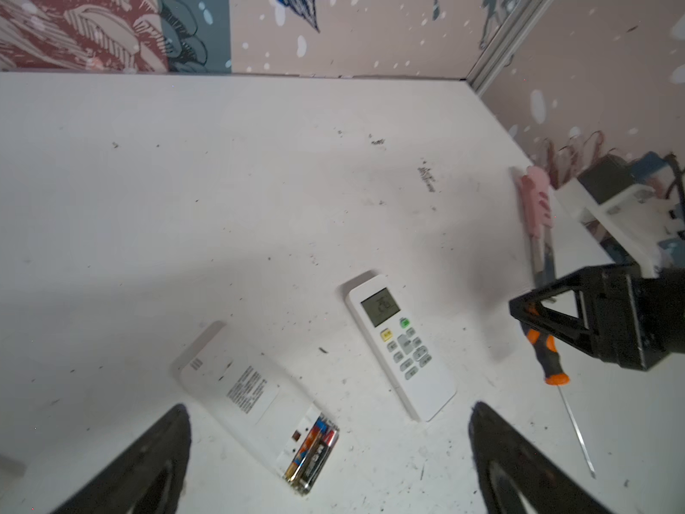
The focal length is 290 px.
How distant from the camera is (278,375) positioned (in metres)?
0.234

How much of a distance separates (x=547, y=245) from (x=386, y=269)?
269 mm

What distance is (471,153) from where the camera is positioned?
0.523 meters

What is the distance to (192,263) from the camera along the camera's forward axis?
0.266m

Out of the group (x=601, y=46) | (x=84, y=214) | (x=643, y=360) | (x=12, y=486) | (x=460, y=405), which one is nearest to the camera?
(x=12, y=486)

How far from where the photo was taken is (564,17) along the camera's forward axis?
0.550 meters

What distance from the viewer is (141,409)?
0.675 ft

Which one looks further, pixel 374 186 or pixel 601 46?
pixel 601 46

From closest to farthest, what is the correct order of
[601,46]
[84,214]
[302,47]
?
[84,214] < [302,47] < [601,46]

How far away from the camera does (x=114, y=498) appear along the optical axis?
6.1cm

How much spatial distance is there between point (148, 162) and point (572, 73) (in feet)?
2.386

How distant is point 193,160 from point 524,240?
0.476 meters

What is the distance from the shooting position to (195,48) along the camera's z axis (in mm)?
388

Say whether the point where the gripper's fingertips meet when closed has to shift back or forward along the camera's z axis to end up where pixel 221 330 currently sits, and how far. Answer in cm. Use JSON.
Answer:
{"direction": "forward", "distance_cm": 14.2}

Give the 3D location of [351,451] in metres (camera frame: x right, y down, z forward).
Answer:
(0.007, 0.150, 0.244)

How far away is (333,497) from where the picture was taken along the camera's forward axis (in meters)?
0.225

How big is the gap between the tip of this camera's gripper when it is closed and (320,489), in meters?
0.175

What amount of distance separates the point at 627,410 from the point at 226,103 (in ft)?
2.038

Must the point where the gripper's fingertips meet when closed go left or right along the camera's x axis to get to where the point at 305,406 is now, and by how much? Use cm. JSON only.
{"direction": "left", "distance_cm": 2.5}

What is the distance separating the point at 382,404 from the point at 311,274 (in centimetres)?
13.4

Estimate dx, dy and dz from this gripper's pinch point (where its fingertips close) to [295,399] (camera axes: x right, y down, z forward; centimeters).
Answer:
(-3.2, 5.7, 13.5)

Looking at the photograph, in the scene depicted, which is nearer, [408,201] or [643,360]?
[643,360]

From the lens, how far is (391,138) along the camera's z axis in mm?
464

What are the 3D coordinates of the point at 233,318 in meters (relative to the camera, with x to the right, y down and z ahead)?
(-0.098, 0.052, 0.257)

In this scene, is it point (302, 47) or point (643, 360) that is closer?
point (643, 360)

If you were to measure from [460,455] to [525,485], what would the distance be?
0.799 feet

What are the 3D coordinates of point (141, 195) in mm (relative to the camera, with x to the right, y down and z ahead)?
(-201, -57, 277)
